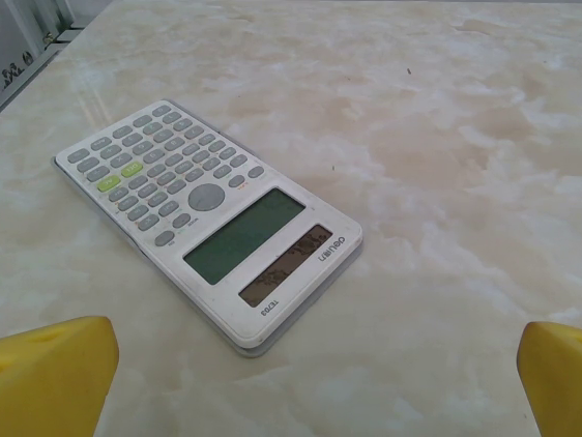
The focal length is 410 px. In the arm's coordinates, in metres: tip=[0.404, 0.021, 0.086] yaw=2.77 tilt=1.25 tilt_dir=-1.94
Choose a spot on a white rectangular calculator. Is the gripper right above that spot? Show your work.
White rectangular calculator: at (209, 217)
Where the gripper would land: (313, 434)
Error right in the image ~ -0.051 m
Error up in the image ~ 0.091 m
Image right, in the arm's axes = (cos(yaw), sin(yaw)) = (cos(2.77), sin(2.77)) = (-0.932, 0.363)
Image up, in the arm's axes = (-sin(yaw), cos(yaw)) = (-0.363, -0.932)
Move = error right * image right + error up * image up = -0.051 * (-0.932, 0.363) + 0.091 * (-0.363, -0.932) = (0.014, -0.103) m
New position = tip + move = (0.404, 0.021) + (0.014, -0.103) = (0.418, -0.082) m
Length of the move = sqrt(0.014**2 + (-0.103)**2) = 0.104 m
Lined up (within 0.02 m)? 0.104 >= 0.02, so no
